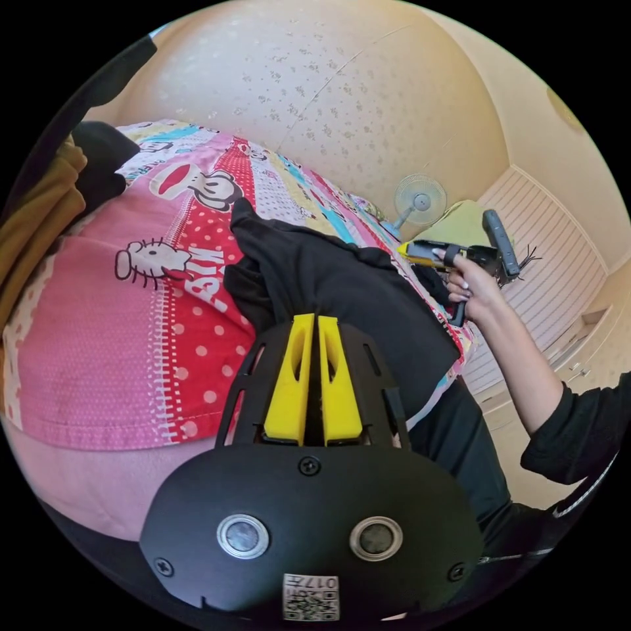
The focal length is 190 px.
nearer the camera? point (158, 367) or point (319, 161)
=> Point (158, 367)
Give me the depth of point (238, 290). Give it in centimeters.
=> 13.5 centimeters
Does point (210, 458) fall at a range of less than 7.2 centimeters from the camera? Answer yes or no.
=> Yes
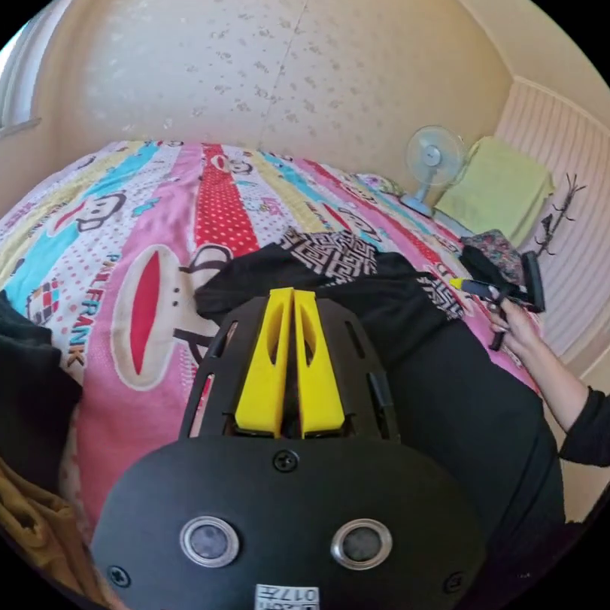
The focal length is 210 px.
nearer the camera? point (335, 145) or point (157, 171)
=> Point (157, 171)
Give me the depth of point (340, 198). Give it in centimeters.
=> 78.2 centimeters
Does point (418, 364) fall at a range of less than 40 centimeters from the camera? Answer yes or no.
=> Yes
